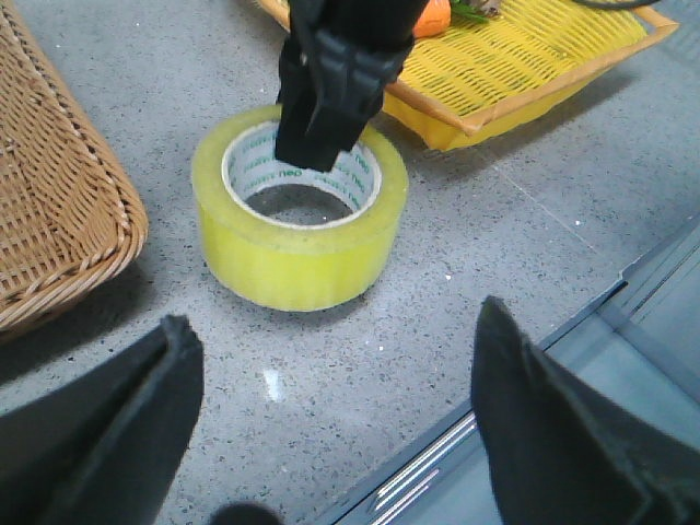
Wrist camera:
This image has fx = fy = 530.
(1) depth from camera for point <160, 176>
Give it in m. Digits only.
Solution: 0.379
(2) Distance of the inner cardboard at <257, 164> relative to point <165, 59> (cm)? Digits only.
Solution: 20.9
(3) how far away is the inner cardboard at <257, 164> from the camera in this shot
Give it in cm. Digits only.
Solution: 32.3
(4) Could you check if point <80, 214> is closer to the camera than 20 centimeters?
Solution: No.
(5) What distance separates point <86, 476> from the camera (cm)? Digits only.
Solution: 7.0
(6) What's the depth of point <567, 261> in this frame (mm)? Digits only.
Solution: 371
